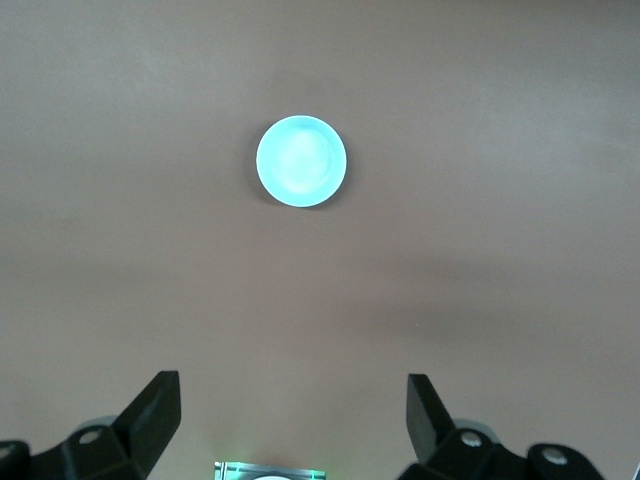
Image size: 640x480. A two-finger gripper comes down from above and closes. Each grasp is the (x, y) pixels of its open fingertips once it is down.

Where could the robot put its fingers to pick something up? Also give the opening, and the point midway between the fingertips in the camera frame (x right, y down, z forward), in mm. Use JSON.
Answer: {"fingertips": [[245, 173], [293, 168]], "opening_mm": 68, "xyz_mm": [-76, -100, 549]}

